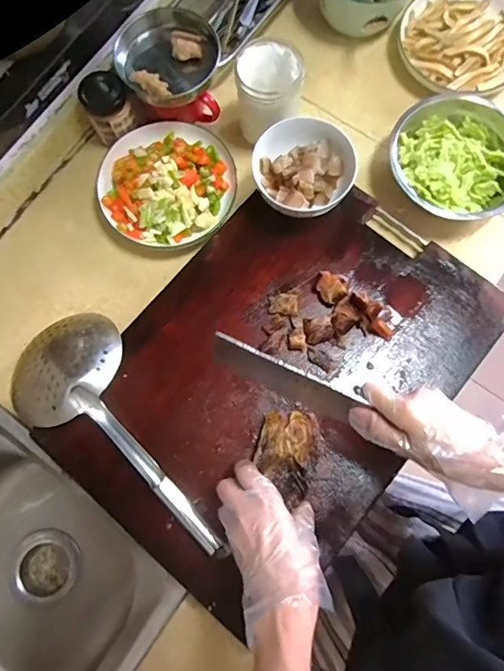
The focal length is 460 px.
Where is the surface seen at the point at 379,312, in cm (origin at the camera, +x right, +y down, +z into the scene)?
(14.8, -2.6, 53.7)

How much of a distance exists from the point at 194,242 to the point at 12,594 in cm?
57.0

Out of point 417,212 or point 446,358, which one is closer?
point 446,358

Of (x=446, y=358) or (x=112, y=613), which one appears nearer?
(x=446, y=358)

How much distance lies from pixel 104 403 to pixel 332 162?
0.386 m

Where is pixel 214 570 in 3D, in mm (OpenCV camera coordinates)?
(-40, 247, 487)

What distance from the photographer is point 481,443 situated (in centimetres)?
38.4

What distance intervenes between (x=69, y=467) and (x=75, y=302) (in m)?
0.208

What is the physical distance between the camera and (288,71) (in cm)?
55.9

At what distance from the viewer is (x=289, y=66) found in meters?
0.555

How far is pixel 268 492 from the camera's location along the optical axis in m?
0.434

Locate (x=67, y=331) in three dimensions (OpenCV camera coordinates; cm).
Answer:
(-21.7, -0.5, 54.3)

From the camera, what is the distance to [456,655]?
27.0 centimetres

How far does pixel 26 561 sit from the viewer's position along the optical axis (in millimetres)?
710

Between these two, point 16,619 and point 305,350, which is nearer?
point 305,350

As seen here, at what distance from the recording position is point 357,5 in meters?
0.602

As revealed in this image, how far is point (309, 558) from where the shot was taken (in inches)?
15.63

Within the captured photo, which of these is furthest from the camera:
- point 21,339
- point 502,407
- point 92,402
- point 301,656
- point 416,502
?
point 502,407

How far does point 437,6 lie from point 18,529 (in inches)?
38.82

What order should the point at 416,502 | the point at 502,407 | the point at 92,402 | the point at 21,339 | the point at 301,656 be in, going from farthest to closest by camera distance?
the point at 502,407 > the point at 416,502 > the point at 21,339 > the point at 92,402 > the point at 301,656

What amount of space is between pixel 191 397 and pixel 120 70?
1.356ft

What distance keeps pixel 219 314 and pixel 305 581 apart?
305 mm

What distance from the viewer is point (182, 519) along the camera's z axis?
0.490 m
